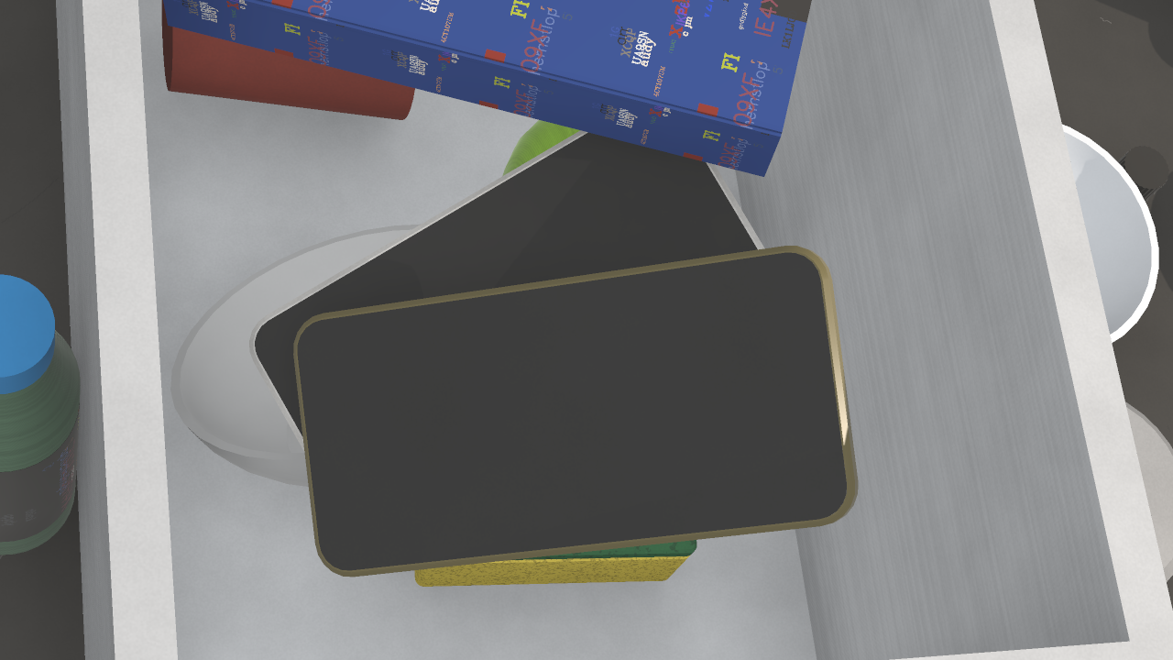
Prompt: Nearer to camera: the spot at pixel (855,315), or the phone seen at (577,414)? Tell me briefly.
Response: the phone seen at (577,414)

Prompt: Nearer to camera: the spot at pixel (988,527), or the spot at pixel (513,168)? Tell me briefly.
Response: the spot at pixel (988,527)

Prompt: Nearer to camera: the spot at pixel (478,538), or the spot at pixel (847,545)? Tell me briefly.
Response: the spot at pixel (478,538)

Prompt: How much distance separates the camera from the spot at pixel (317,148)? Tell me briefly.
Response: Depth: 78.2cm.

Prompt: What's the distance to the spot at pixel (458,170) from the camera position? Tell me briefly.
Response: I'd say 79.2cm.

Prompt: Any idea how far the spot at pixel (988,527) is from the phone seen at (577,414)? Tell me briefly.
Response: Close to 12.2cm.

